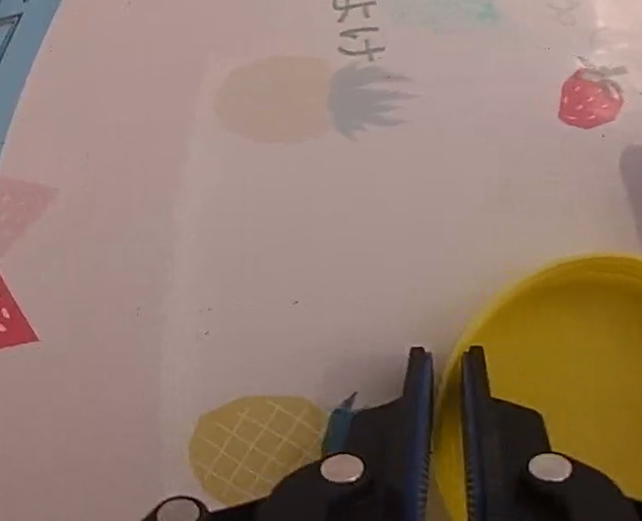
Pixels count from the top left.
Query: What's the depth of the yellow lid in this frame in meters? A rough figure will do. Answer N/A if you can't see it.
Result: 0.12 m
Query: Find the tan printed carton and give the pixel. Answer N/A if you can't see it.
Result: N/A
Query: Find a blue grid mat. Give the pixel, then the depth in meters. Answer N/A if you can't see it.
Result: N/A
